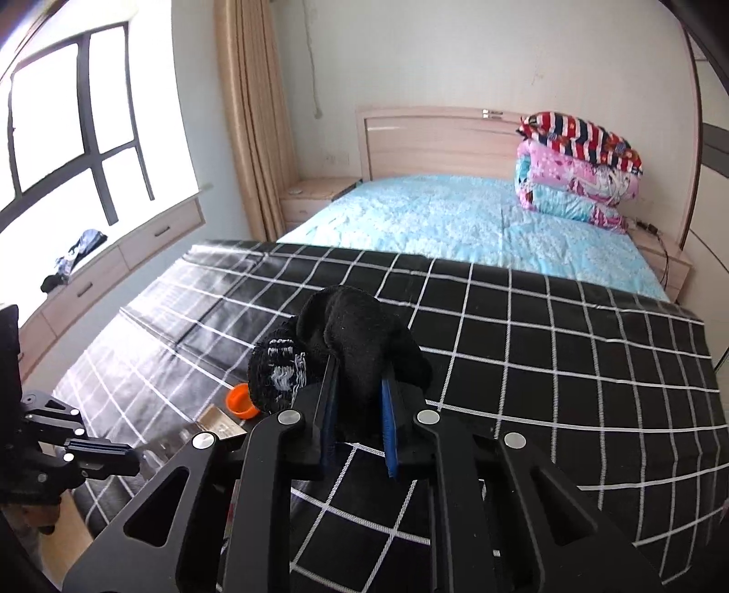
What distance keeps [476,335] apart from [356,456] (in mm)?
140

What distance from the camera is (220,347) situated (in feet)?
0.843

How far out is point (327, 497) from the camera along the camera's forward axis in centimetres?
14.4

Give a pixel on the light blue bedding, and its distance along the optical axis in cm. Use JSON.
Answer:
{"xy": [456, 219], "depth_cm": 103.5}

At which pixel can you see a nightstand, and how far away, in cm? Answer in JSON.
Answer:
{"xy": [310, 196], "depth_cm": 157.9}

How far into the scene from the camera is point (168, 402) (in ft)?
0.680

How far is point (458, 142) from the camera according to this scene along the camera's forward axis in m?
1.383

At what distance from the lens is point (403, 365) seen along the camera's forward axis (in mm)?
126

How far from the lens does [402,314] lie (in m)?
0.262

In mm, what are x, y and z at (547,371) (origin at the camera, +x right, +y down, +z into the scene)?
(148, 57, 188)

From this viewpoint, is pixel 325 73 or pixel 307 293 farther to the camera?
pixel 325 73

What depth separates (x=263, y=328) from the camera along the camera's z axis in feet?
0.890

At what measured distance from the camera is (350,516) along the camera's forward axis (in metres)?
0.133

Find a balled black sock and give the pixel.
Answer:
(360, 338)

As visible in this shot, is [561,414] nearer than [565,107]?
Yes

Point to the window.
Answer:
[57, 205]

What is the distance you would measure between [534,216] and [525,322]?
3.463 feet

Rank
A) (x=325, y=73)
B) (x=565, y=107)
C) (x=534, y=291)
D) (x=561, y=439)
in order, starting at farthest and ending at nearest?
(x=325, y=73) → (x=565, y=107) → (x=534, y=291) → (x=561, y=439)

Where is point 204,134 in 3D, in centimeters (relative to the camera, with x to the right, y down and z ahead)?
(-88.1, -91.6, 117.4)

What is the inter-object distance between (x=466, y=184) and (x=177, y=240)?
1.585 metres

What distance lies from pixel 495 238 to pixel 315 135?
145.1cm
